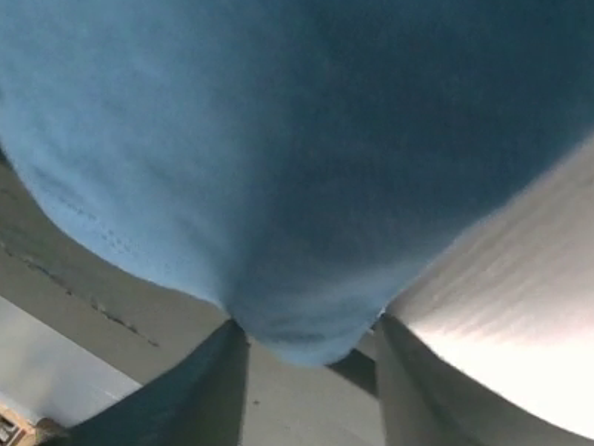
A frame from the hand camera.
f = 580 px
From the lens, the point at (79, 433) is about 7.7 cm away.
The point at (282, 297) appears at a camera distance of 11.8 cm.
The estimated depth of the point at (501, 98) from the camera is 7.4 cm.
